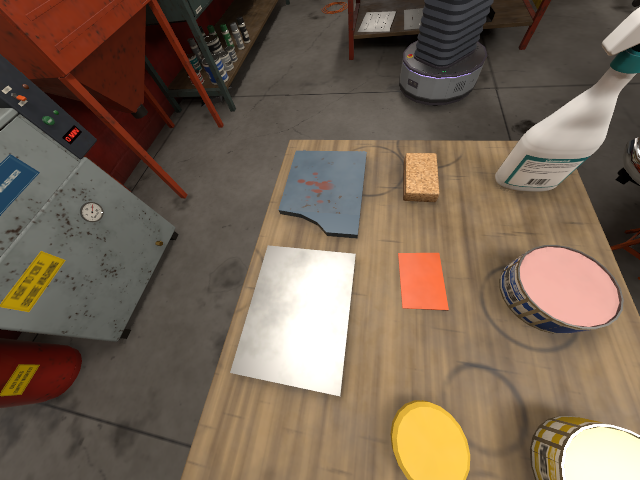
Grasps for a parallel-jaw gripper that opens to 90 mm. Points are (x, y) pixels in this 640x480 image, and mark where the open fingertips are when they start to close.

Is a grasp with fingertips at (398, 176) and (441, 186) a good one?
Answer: Yes

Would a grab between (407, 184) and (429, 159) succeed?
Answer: No

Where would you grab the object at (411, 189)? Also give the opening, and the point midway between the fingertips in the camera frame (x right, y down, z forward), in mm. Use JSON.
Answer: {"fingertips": [[398, 180], [440, 180]], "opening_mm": 84, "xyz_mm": [208, -125, 501]}

